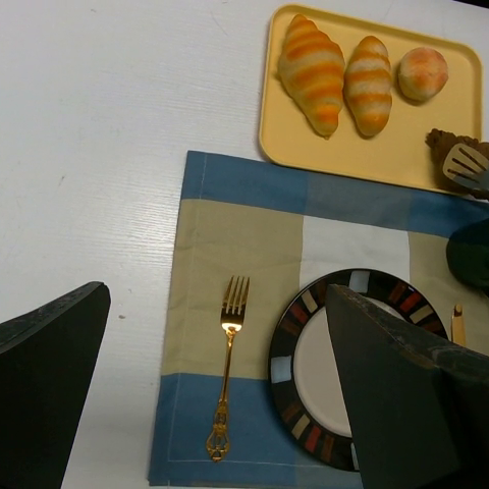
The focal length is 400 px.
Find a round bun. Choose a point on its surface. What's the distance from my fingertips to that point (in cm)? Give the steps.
Where the fingertips would meet: pixel (215, 293), depth ≈ 14.9 cm
Round bun: pixel (424, 66), depth ≈ 50.6 cm
Forward = object depth - fingertip depth = 50.6 - 14.9 = 35.7 cm
Right of the fingertips ≈ 25.4 cm
Down from the fingertips ≈ -24.9 cm
Straight-line distance = √(forward² + right² + down²) = √(35.7² + 25.4² + (-24.9)²) = 50.4 cm
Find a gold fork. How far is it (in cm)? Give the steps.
Location: (233, 308)
Edges: (215, 460), (238, 276)
Apparent span = √((238 - 215)² + (460 - 276)²) = 185 px
Real span ≈ 20.2 cm
Depth = focal length × real span / apparent span = 400 × 20.2 / 185 = 43.7 cm
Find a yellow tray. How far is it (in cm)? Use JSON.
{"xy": [394, 157], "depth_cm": 52.1}
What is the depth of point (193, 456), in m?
0.428
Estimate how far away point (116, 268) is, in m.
0.445
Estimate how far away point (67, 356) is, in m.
0.115
